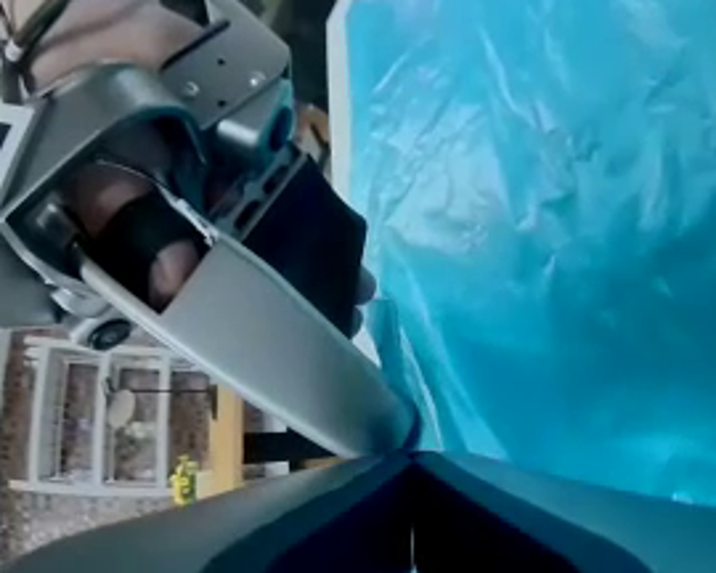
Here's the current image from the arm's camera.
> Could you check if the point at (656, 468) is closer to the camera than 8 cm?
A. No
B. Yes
A.
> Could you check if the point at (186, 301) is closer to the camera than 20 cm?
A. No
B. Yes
B.
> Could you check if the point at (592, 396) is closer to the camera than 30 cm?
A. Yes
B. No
A.
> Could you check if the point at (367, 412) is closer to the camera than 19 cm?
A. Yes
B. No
A.
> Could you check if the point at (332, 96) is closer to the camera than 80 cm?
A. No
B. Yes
B.
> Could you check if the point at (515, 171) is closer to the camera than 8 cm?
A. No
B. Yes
A.
